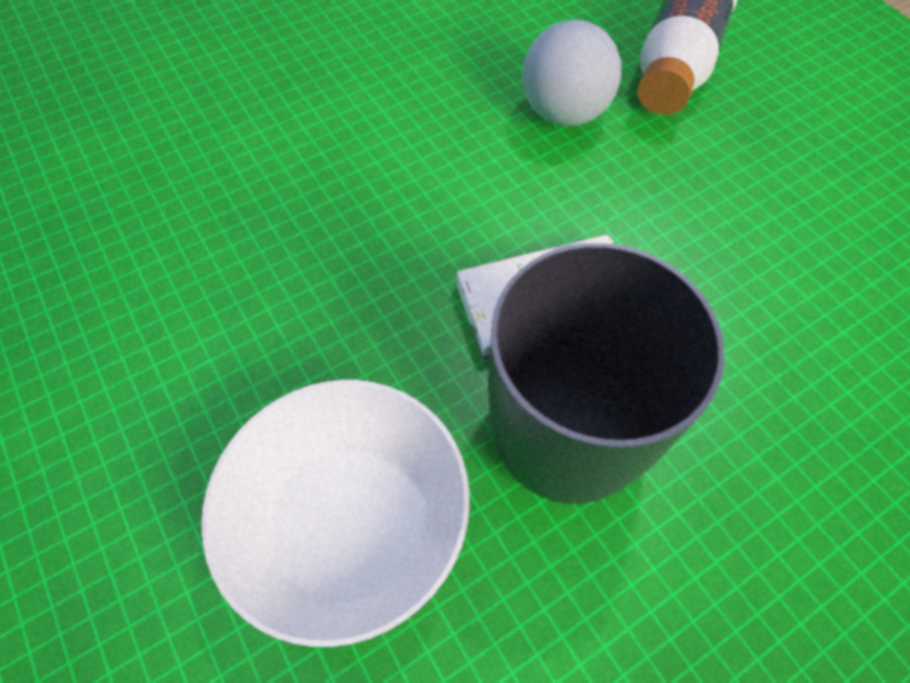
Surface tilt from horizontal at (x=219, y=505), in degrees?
65 deg
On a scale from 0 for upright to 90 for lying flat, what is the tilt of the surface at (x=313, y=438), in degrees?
29 deg
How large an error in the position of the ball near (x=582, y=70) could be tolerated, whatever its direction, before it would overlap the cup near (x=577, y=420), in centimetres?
14.2 cm
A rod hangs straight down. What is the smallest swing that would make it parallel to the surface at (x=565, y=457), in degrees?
0 deg
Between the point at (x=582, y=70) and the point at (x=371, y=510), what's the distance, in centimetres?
25.2 cm
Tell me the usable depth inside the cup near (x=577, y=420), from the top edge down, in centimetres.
8.6 cm
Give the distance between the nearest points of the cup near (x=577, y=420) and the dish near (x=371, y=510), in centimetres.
1.7 cm
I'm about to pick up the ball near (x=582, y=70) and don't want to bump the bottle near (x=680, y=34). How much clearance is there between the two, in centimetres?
1.3 cm
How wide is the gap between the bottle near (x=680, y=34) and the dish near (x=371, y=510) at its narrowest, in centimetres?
24.1 cm
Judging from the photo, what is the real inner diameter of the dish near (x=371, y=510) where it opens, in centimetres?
9.8 cm
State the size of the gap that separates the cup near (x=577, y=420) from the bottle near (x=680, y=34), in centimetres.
17.3 cm
